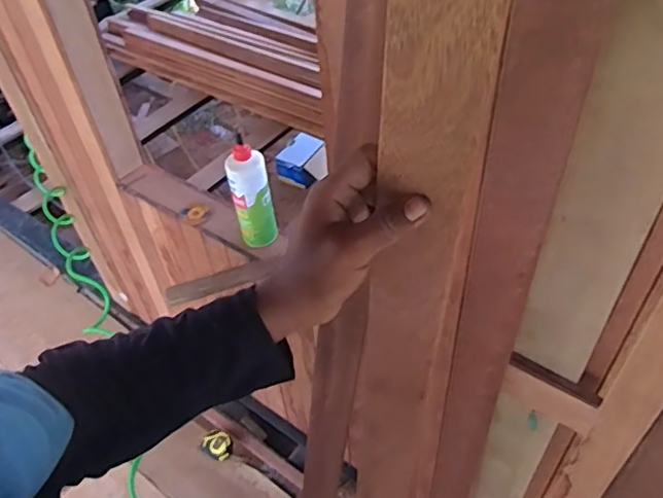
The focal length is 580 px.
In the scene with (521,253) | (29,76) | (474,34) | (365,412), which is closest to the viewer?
(474,34)

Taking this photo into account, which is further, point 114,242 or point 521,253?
point 114,242

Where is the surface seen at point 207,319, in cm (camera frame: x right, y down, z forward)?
(-9.0, 5.1, 42.0)

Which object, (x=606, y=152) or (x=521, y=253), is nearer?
(x=606, y=152)

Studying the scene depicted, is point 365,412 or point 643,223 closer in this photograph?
point 643,223

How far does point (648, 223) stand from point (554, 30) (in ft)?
0.642

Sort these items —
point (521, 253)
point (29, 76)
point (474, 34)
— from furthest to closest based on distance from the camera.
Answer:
point (29, 76), point (521, 253), point (474, 34)

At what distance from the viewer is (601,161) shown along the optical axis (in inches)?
18.91

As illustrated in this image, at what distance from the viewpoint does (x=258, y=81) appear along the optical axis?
2695 mm

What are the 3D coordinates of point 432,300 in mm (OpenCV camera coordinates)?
(80, 41, 453)

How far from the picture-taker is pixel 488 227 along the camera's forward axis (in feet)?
1.838

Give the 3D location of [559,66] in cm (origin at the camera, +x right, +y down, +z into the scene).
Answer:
(16.5, -13.2, 41.7)

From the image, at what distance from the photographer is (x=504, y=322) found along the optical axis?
63.6 centimetres

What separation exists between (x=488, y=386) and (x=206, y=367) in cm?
44.5

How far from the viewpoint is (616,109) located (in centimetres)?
44.7

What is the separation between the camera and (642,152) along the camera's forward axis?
45.8cm

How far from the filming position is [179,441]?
161.6cm

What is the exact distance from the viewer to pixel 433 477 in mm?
1031

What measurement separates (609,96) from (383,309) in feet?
0.799

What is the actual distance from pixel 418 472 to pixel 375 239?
79.2cm

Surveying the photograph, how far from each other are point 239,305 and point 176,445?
53.05 inches

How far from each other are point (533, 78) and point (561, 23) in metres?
0.048

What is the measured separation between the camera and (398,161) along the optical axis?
384 mm
